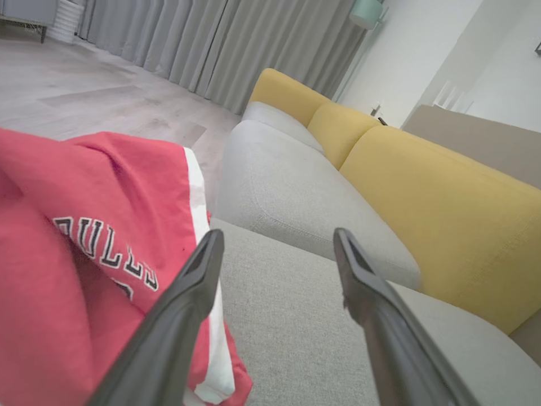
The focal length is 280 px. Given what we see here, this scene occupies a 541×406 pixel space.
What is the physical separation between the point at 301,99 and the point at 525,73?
1.677 meters

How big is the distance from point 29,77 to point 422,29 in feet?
8.488

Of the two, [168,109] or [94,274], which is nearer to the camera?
[94,274]

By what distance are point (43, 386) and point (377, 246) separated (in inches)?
28.16

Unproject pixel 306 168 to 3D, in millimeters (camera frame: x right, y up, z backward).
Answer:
(129, 120, -987)

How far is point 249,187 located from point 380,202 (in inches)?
27.11

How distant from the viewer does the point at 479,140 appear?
4.005 ft

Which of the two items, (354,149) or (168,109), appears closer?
(354,149)

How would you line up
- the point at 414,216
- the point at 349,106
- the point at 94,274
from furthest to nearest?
the point at 349,106 > the point at 414,216 > the point at 94,274

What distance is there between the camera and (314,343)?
0.892 ft

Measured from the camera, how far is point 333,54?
3299mm

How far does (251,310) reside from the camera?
0.273 meters

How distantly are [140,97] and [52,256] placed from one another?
2.349 m

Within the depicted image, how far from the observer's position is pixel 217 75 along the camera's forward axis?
3293 mm

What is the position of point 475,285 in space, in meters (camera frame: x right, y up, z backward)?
(0.540, -0.217, -0.691)

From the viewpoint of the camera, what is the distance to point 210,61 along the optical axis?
10.578 ft

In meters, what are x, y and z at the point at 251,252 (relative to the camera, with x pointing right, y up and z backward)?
(-0.026, -0.068, -0.370)

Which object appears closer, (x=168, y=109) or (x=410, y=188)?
(x=410, y=188)

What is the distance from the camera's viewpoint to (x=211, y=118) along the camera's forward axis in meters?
2.629

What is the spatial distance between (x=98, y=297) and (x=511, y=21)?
2.385 meters

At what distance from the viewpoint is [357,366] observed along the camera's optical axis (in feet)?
0.893

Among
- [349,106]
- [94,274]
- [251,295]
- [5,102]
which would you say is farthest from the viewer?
[349,106]

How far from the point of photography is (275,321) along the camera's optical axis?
0.902 feet
